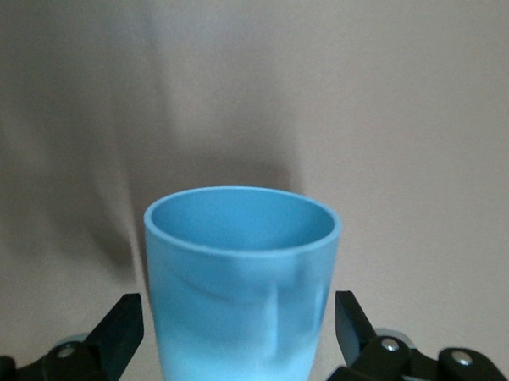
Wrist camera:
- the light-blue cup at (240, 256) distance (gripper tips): 0.065 m.
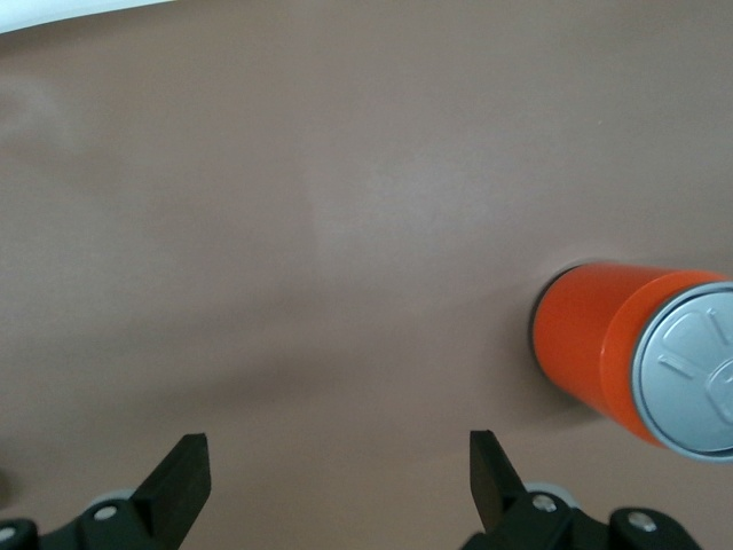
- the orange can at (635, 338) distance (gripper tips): 0.340 m.
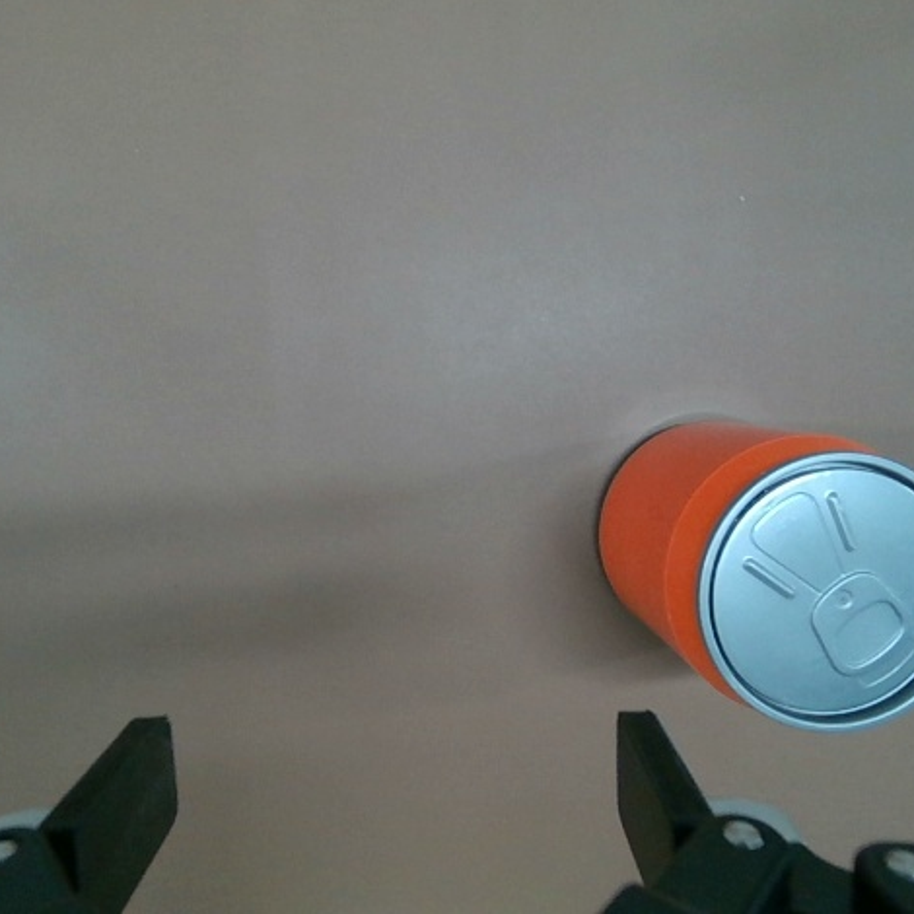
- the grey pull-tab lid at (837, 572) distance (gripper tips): 0.351 m.
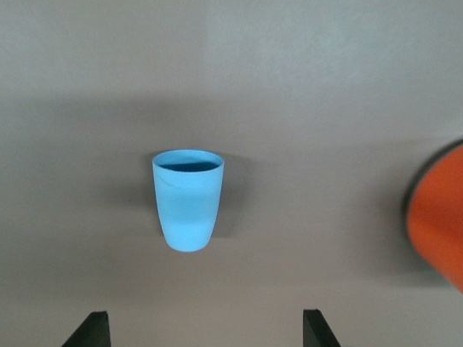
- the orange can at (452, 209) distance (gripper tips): 0.293 m.
